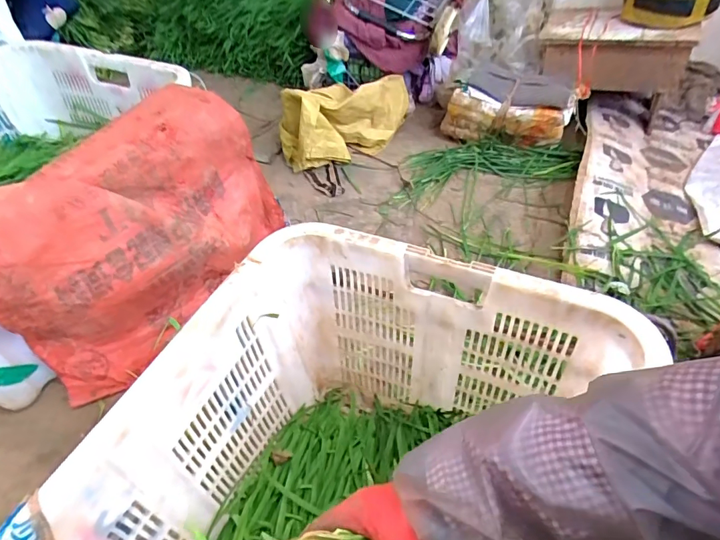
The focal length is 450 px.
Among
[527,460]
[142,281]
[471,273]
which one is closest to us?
[527,460]

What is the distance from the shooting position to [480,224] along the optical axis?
4.001ft

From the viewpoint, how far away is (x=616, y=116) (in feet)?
4.755

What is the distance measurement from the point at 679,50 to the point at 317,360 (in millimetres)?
1300

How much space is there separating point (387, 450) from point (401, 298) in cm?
26.5

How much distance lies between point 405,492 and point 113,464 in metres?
0.278

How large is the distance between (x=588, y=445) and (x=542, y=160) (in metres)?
1.228

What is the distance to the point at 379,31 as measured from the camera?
1.611 m

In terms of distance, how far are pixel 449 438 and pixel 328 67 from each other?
5.018 ft

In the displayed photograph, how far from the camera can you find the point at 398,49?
1.620 meters

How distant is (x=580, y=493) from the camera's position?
307 mm

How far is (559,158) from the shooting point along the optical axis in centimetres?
136.4

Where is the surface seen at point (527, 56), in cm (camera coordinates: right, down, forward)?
(57.3, -72.8, 153.2)

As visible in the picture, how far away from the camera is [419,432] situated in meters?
0.730

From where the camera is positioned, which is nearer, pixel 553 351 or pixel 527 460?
pixel 527 460

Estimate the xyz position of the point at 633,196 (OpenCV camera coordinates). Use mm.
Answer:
(703, -190, 1154)

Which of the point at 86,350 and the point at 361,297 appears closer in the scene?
the point at 361,297

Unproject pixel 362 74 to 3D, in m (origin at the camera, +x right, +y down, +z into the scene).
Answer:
(0.008, -0.769, 1.768)

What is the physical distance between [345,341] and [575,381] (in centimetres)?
34.7

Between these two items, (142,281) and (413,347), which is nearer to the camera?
(413,347)

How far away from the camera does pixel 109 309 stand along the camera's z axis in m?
0.779

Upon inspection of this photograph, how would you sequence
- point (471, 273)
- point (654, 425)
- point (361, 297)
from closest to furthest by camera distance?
point (654, 425)
point (471, 273)
point (361, 297)

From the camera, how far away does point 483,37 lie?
1.631m
